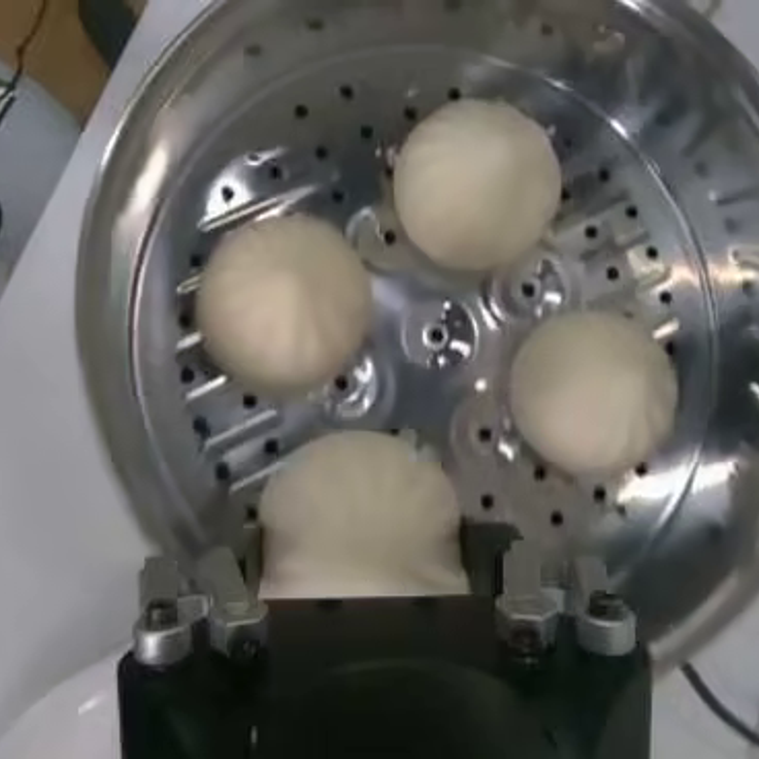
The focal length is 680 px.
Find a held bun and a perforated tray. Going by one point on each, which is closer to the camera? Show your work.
Held bun: pixel (361, 516), depth ≈ 22.5 cm
Perforated tray: pixel (450, 333), depth ≈ 31.9 cm
Depths: 22.5 < 31.9
Answer: held bun
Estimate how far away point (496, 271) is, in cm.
32.0
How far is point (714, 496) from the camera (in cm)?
29.4
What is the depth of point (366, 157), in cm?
32.5
